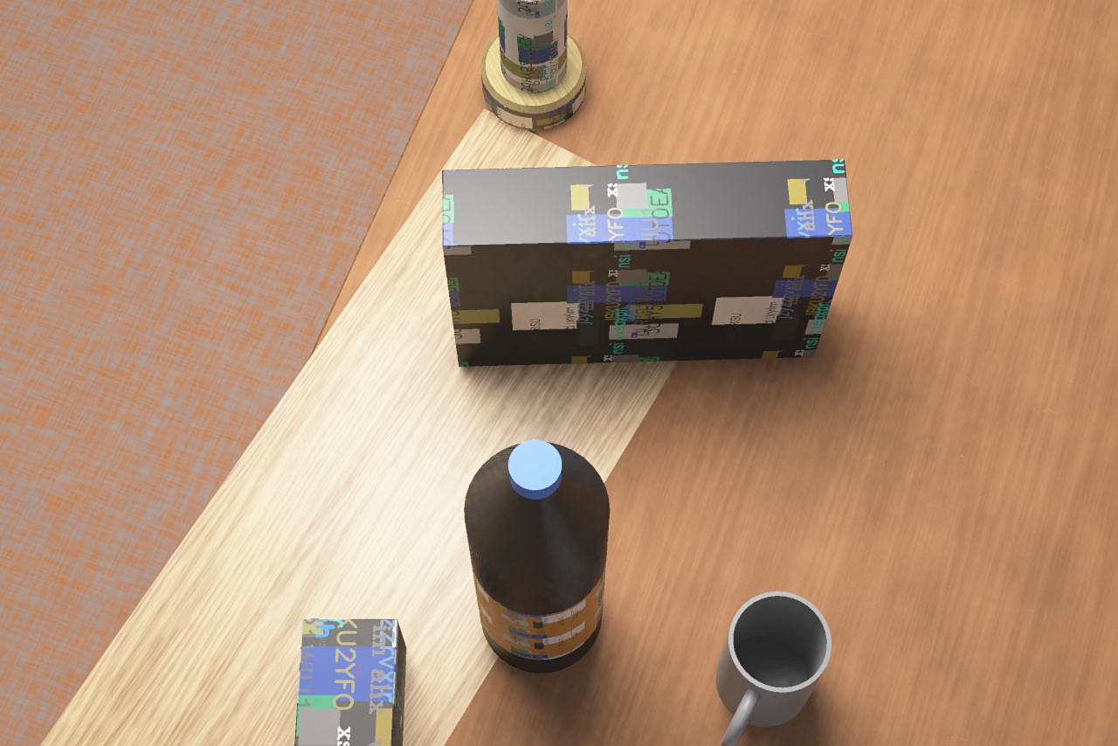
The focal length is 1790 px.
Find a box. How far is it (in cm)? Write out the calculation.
Location: (643, 260)
Endpoints: (445, 268), (844, 257)
Size in pixels = √((844 - 445)² + (268 - 257)²) = 399 px
Real size ≈ 27.0 cm
Depth = focal length · real size / size in pixels = 1790 · 27.0 / 399 = 121.1 cm
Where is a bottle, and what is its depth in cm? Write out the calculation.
Location: (538, 554)
Endpoints: (470, 556), (606, 556)
Size in pixels = 606 - 470 = 136 px
Real size ≈ 8.3 cm
Depth = focal length · real size / size in pixels = 1790 · 8.3 / 136 = 109.2 cm
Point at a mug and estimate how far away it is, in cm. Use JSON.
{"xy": [773, 657], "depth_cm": 127.7}
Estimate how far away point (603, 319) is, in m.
1.296
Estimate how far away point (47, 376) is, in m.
2.323
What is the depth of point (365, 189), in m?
2.430
